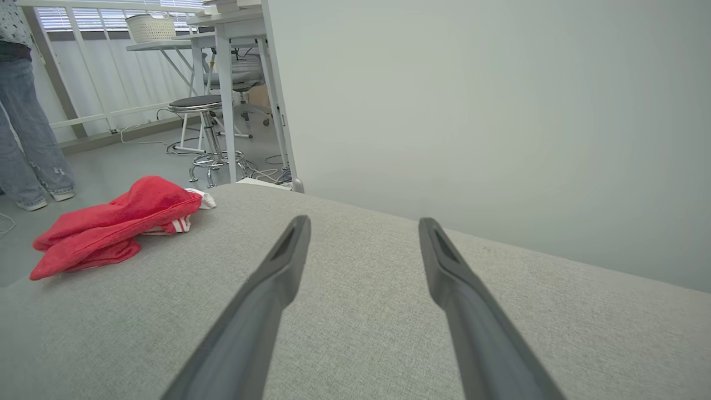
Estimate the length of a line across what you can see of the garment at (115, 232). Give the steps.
Real span ≈ 8.8 cm
Edge pixels: (102, 204), (127, 258)
Apparent span = √((127 − 102)² + (258 − 204)²) = 60 px
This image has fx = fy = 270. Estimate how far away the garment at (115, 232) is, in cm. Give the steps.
Distance = focal length × real span ÷ apparent span = 270 × 8.8 ÷ 60 = 39.6 cm
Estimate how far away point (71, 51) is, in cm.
214.8
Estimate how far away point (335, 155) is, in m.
0.799
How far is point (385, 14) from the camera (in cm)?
54.9
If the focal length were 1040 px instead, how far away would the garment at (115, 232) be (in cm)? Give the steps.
Distance = focal length × real span ÷ apparent span = 1040 × 8.8 ÷ 60 = 152.5 cm
